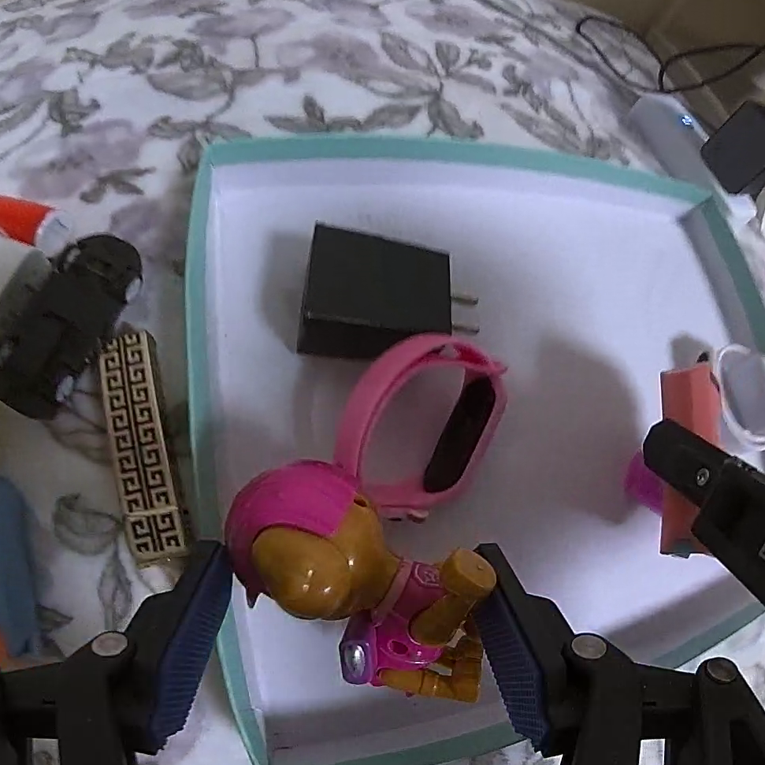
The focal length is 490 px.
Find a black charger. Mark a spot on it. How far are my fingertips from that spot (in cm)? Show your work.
Where the fingertips would meet: at (342, 548), depth ~ 13.1 cm
Black charger: at (375, 302), depth ~ 15.5 cm
Ahead = object depth - fingertip depth = 15.5 - 13.1 = 2.4 cm
Right of the fingertips ~ 1.1 cm
Down from the fingertips ~ -7.4 cm
Straight-line distance = sqrt(ahead**2 + right**2 + down**2) = sqrt(2.4**2 + 1.1**2 + (-7.4)**2) = 7.9 cm
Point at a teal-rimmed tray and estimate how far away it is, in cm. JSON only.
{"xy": [198, 341], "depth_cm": 15.0}
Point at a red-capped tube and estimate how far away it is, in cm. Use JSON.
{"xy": [16, 219], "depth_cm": 15.6}
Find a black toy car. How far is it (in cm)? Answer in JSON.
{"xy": [60, 325], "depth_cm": 14.7}
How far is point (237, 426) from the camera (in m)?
0.167
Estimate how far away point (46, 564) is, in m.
0.147
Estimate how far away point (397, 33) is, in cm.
24.7
